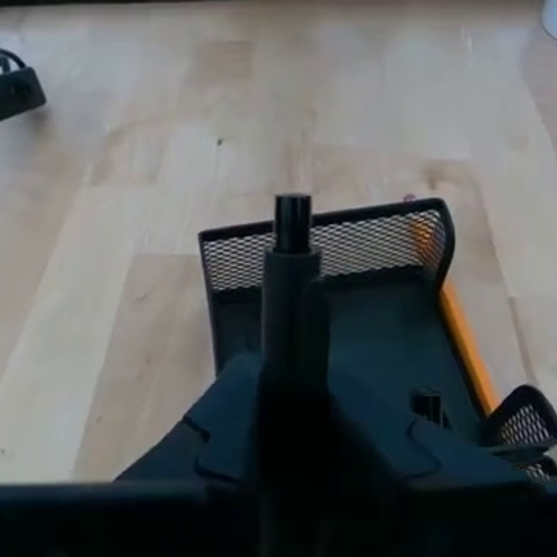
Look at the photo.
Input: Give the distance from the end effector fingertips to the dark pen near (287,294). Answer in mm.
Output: 32 mm.
